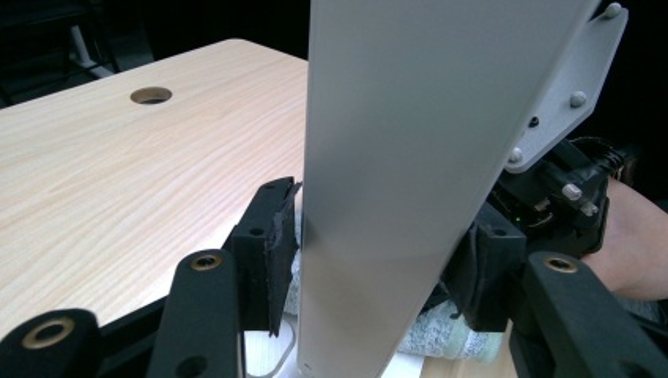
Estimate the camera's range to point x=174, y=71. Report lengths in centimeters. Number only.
49.7
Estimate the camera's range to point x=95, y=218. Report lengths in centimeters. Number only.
27.9
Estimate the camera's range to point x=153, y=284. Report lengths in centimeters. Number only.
24.1
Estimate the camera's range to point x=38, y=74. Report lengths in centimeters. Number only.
158.1
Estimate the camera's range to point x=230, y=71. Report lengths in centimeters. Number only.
51.8
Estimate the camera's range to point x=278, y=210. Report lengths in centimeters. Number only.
8.7
